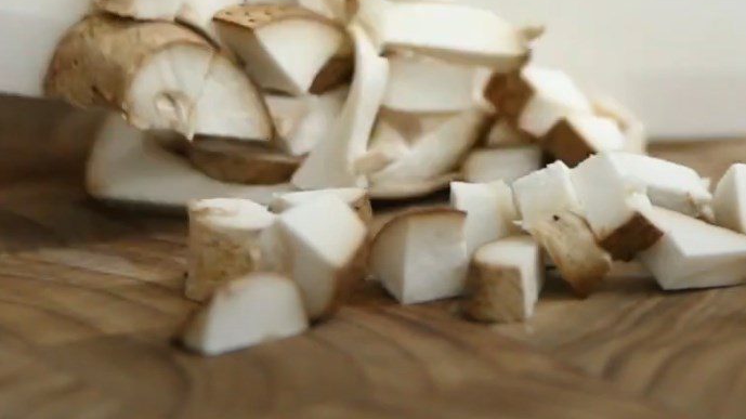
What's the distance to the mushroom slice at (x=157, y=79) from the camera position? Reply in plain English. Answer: The scene depth at the mushroom slice at (x=157, y=79) is 0.312 m.
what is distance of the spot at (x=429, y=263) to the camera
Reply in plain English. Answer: From the viewpoint of this photo, the spot at (x=429, y=263) is 0.296 m away.
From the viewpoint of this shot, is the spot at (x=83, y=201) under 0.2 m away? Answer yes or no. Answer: no
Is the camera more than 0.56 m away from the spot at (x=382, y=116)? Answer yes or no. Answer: no
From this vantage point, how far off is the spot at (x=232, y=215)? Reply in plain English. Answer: The spot at (x=232, y=215) has a depth from the camera of 0.295 m.
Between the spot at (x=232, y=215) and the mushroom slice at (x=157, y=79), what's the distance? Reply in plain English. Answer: In the real scene, the spot at (x=232, y=215) and the mushroom slice at (x=157, y=79) are separated by 0.028 m, point to point.
